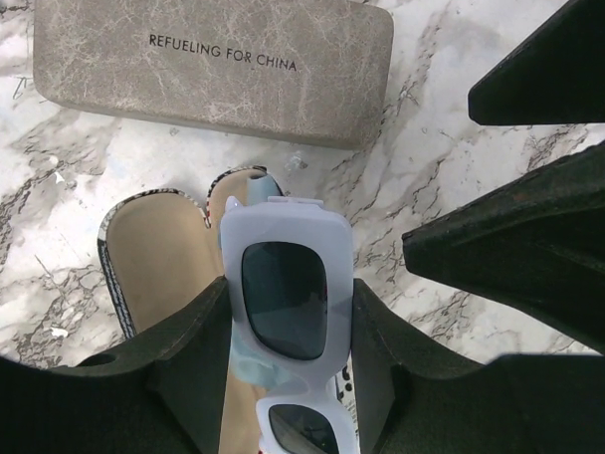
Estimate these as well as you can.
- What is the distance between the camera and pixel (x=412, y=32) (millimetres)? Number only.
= 223
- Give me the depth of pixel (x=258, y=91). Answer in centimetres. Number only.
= 18.4
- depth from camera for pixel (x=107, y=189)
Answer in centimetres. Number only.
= 21.4
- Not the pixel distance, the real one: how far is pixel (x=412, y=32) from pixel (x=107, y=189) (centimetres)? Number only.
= 19.2
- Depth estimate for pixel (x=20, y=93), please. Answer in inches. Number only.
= 8.0
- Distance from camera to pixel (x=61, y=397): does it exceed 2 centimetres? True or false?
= True.
